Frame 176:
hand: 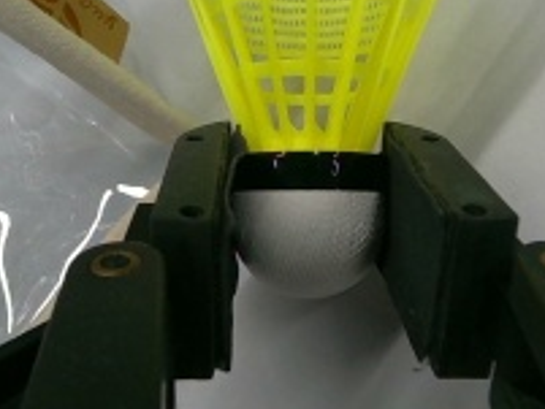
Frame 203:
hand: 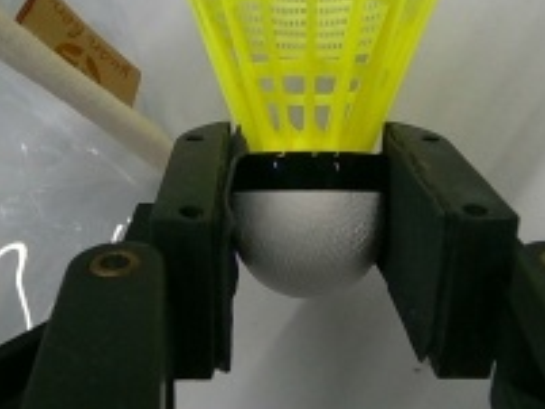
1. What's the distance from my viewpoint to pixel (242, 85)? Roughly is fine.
0.08m
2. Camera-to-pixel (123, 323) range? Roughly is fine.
0.06m
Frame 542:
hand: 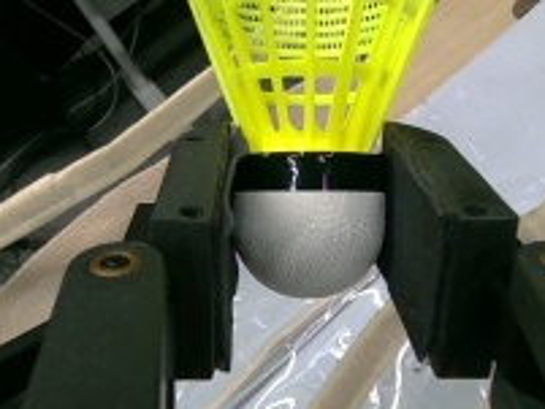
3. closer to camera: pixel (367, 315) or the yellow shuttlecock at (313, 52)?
the yellow shuttlecock at (313, 52)
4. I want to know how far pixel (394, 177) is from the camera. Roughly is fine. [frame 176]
0.09m
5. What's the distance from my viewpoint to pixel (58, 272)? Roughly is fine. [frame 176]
0.13m
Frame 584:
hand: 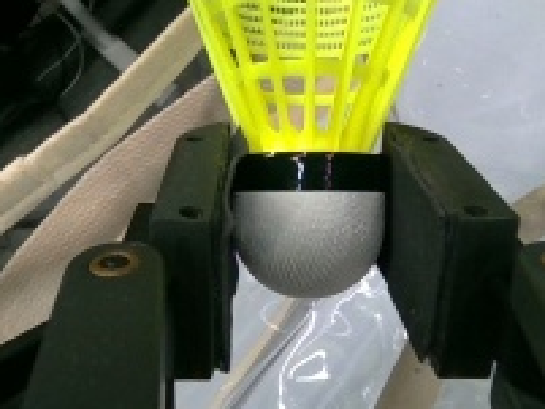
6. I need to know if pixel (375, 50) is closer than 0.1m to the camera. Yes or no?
yes
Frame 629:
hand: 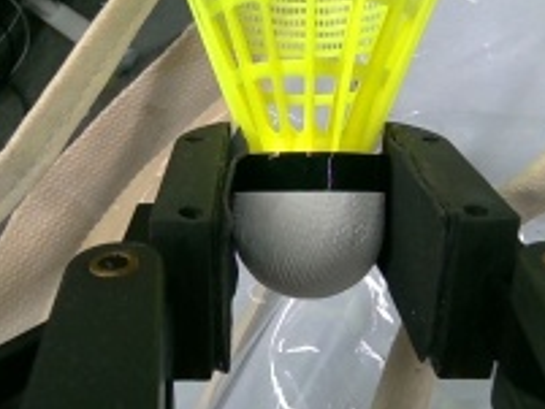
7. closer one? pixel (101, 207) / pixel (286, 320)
pixel (101, 207)
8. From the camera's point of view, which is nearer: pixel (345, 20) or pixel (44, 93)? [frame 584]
pixel (345, 20)
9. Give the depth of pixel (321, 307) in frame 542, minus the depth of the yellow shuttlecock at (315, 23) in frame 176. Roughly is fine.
0.27m
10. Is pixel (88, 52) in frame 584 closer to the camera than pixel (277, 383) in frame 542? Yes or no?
no
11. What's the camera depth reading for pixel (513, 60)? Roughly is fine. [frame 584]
0.34m
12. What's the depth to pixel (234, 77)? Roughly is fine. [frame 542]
0.08m
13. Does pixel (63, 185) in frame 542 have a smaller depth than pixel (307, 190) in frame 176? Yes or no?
no
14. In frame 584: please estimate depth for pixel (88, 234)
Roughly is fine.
0.20m
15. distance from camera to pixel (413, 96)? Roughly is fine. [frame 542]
0.43m
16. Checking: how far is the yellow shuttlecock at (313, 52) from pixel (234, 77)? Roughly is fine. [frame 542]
0.01m
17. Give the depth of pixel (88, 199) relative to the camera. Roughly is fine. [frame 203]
0.15m
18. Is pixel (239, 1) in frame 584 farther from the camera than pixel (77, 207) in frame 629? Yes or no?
no
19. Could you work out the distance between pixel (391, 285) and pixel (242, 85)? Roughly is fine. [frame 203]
0.04m
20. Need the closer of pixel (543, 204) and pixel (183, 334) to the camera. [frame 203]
pixel (183, 334)
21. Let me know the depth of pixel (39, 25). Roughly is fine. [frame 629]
1.59m
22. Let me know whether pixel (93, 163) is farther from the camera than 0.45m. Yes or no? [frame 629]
no
